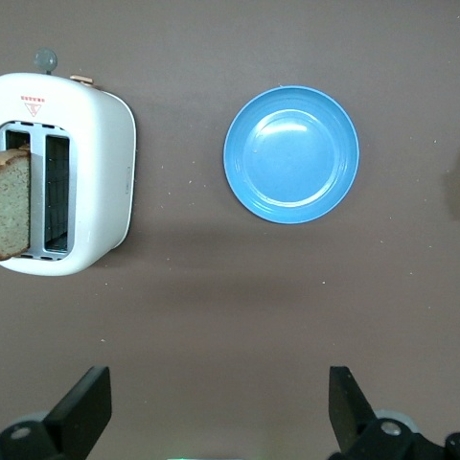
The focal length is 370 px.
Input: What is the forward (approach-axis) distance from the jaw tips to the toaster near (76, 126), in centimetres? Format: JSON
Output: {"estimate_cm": 24.0}
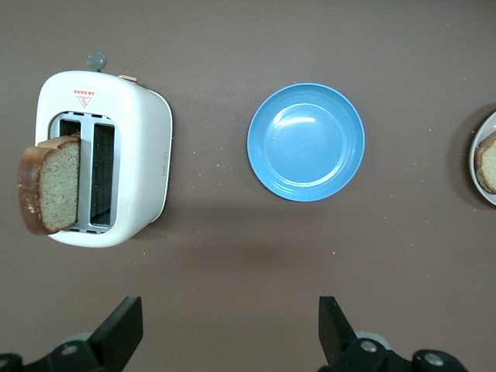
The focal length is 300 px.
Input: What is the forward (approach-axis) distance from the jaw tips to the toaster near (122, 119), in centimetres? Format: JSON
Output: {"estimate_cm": 20.8}
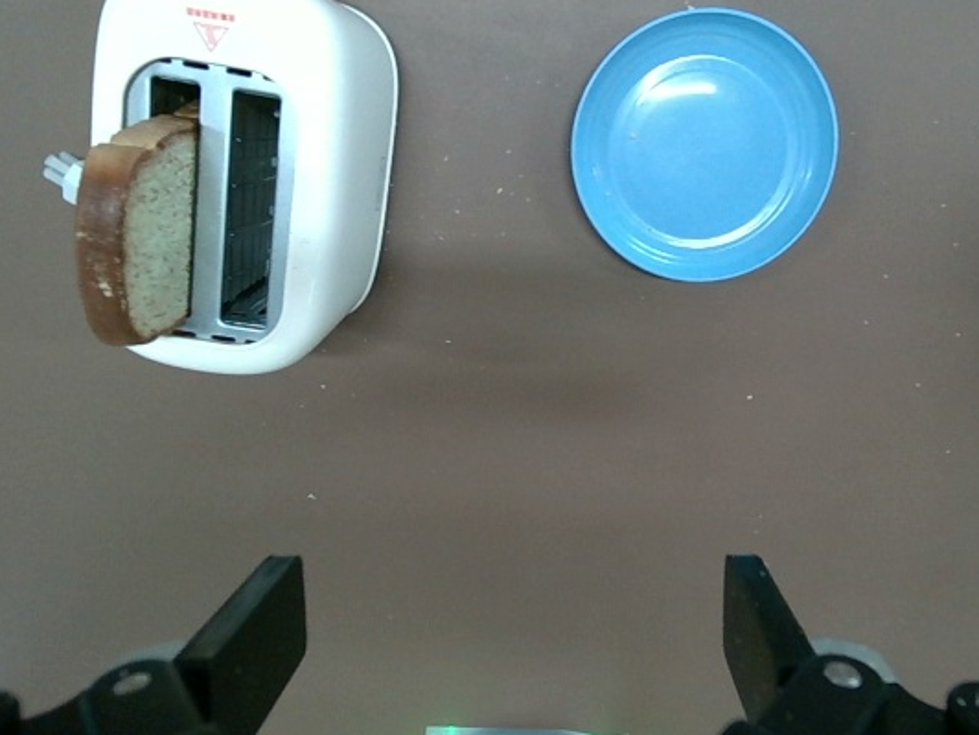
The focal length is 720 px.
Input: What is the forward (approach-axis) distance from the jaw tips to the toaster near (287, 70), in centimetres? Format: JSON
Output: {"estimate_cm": 21.7}
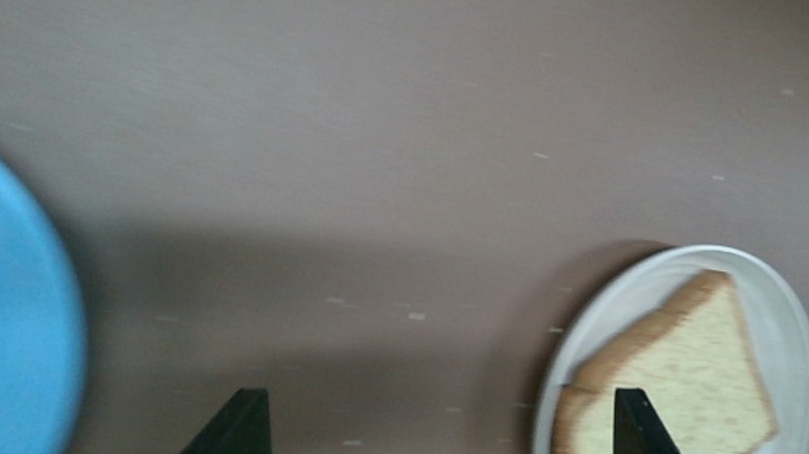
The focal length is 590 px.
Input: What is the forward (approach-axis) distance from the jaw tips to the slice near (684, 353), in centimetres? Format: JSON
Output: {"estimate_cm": 15.5}
